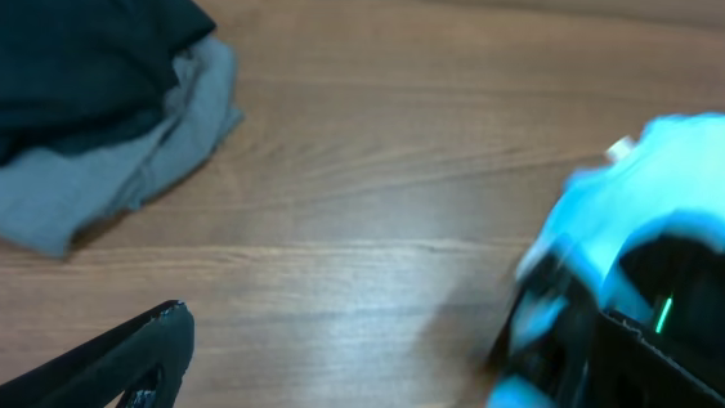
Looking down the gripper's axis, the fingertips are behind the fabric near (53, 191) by 23 cm.
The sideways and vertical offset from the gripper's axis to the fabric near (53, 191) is 28 cm to the left and 9 cm down.
